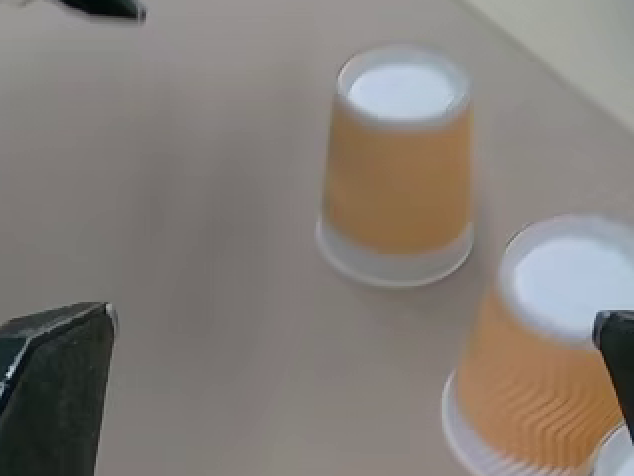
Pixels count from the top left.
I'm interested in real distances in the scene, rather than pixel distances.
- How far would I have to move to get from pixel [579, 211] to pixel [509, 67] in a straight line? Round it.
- ~12 cm
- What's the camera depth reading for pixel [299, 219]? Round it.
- The depth is 39 cm.
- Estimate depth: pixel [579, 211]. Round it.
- About 39 cm.
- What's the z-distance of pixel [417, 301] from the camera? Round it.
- Around 35 cm.
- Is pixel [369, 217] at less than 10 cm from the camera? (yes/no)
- no
